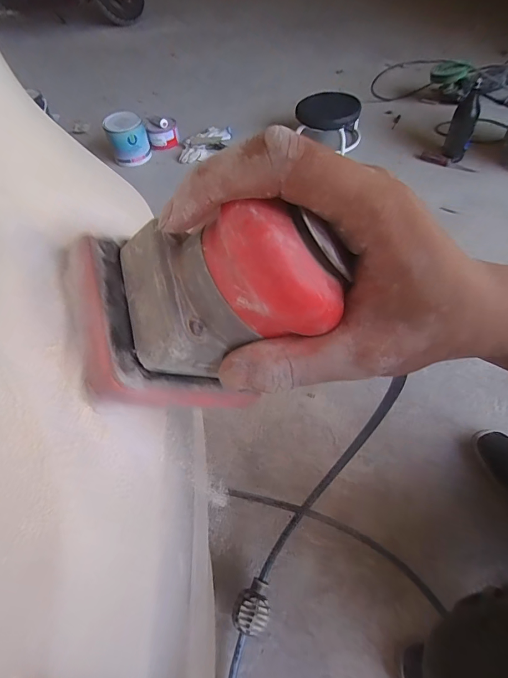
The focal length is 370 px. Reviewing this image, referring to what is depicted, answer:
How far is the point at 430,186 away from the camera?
1385 mm

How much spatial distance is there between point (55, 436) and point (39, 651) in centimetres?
5.3

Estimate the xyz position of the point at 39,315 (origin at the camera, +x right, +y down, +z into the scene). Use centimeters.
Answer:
(-7.7, -0.8, 13.3)

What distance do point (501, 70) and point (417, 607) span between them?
6.720ft

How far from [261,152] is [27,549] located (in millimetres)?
130

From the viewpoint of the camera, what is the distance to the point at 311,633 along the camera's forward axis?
1.911 ft

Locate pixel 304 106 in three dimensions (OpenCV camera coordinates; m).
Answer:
(0.200, -0.926, 1.461)

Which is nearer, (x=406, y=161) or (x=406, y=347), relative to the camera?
(x=406, y=347)

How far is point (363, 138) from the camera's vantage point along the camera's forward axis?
4.743 ft

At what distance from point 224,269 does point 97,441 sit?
2.88 inches

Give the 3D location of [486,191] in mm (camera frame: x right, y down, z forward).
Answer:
(840, -534, 1326)

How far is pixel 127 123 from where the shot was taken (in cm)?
145.5

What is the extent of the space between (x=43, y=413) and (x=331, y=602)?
0.671 metres

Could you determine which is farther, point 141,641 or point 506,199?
point 506,199

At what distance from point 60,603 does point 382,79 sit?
231.7 cm

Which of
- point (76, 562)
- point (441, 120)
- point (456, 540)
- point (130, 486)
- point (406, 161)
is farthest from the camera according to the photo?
point (441, 120)

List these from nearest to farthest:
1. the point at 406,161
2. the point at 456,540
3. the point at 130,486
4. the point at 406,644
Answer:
the point at 130,486 < the point at 406,644 < the point at 456,540 < the point at 406,161

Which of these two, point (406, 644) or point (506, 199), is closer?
point (406, 644)

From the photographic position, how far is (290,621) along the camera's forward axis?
1.943ft

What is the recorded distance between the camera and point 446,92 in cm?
167.2

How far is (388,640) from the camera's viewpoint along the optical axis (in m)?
0.573

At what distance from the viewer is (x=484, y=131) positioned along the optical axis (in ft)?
5.117

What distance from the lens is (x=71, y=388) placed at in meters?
0.127
